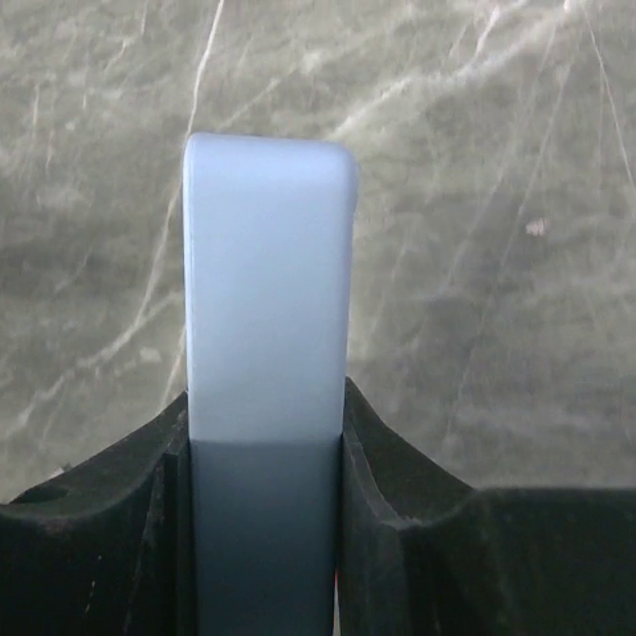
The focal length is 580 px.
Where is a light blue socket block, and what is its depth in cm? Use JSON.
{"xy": [269, 188], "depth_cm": 9.3}
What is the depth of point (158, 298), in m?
0.22
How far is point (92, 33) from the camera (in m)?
0.23
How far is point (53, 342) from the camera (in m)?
0.23
